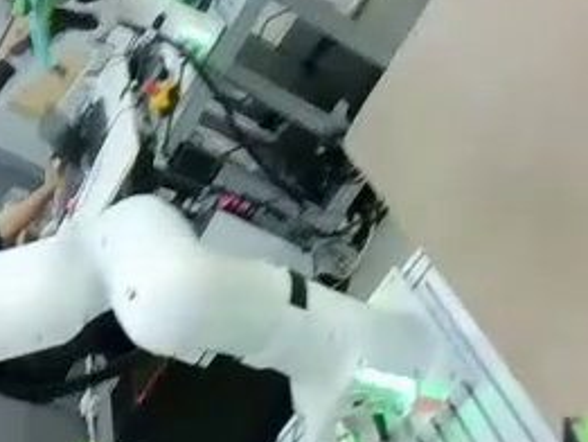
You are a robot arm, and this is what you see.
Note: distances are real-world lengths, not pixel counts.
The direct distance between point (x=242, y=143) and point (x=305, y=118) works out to 0.24 m.
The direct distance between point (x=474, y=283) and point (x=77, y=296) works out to 0.41 m.
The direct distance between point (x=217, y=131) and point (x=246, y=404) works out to 0.78 m.
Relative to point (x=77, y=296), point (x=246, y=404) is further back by 1.39 m.
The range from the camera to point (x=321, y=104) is 2.68 m.
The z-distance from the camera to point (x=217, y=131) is 2.29 m.
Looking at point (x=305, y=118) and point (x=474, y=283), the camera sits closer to point (x=474, y=283).
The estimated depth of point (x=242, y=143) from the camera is 2.34 m.
